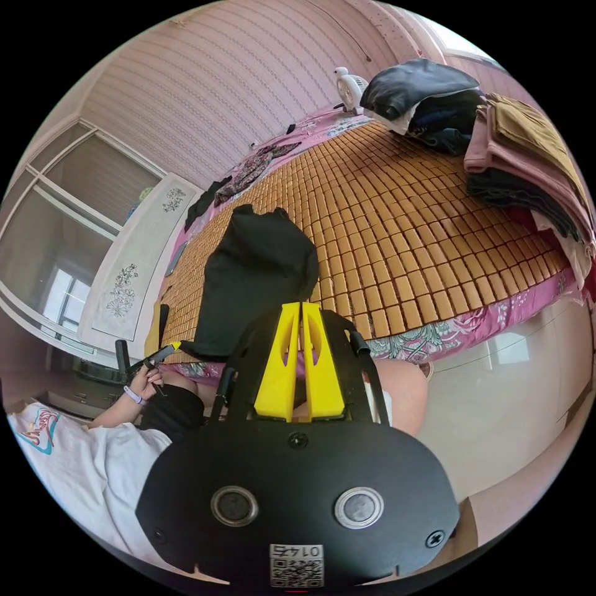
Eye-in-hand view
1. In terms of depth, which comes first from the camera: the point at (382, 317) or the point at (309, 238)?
The point at (382, 317).
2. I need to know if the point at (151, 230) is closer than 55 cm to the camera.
No.
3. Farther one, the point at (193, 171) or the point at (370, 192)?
The point at (193, 171).
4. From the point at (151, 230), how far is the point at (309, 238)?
157.9 cm.
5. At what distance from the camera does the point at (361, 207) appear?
31.9 cm.
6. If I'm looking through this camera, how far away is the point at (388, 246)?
25.8 cm.
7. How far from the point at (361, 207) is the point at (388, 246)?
12.4 cm.
